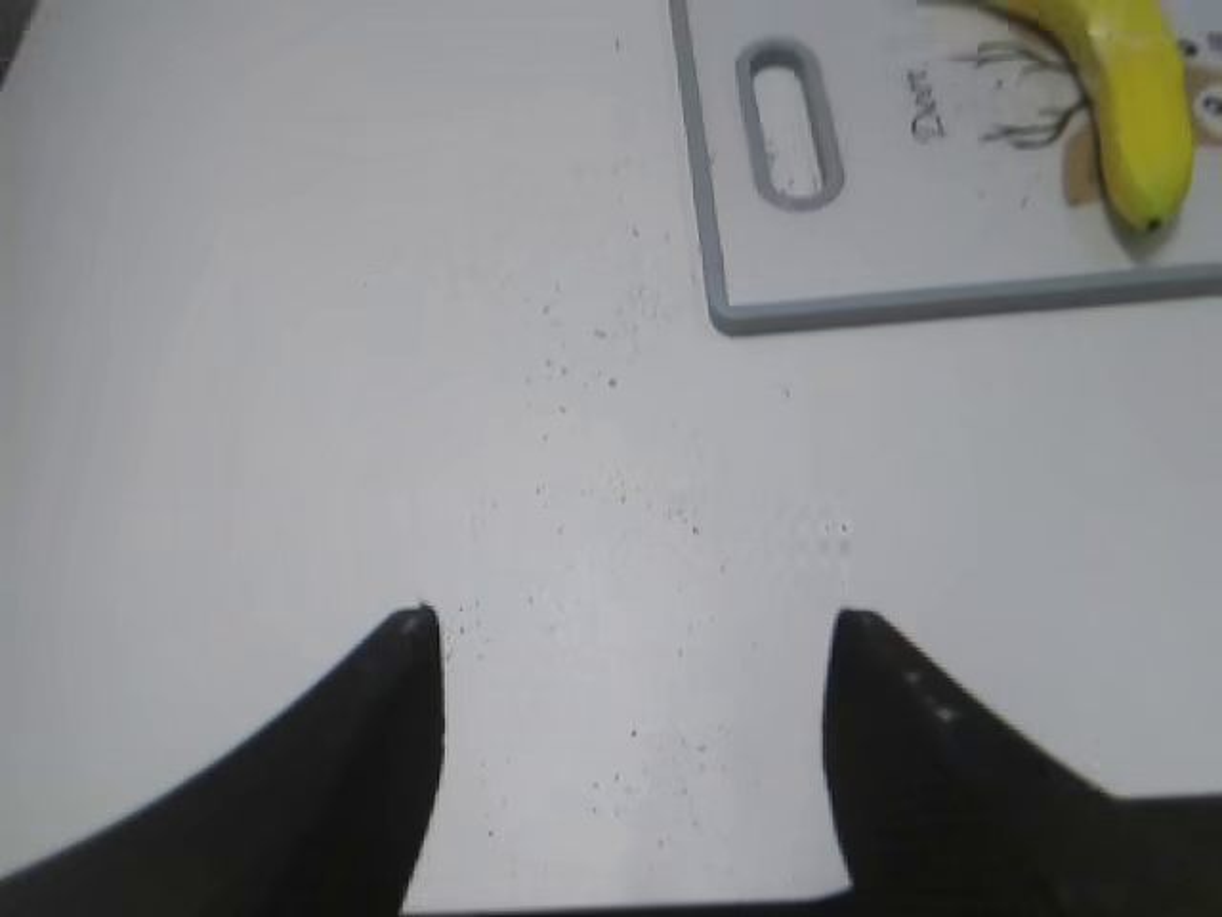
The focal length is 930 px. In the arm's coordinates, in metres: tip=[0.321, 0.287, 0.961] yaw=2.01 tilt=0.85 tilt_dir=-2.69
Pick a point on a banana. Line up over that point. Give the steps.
Banana: at (1121, 46)
Going straight down, the gripper lands at: (634, 838)
Gap right in the image ≈ 0.213 m
Gap up in the image ≈ 0.317 m
Image right, in the arm's axes = (cos(yaw), sin(yaw)) = (cos(2.01), sin(2.01)) = (-0.425, 0.905)
Image up, in the arm's axes = (-sin(yaw), cos(yaw)) = (-0.905, -0.425)
Move = gap right × image right + gap up × image up = 0.213 × (-0.425, 0.905) + 0.317 × (-0.905, -0.425) = (-0.377, 0.058) m
New position = tip + move = (0.321, 0.287) + (-0.377, 0.058) = (-0.056, 0.345) m
Length of the move = √((-0.377)² + 0.058²) = 0.381 m
Lined up already (within 0.02 m)? 0.381 ≥ 0.02, so no
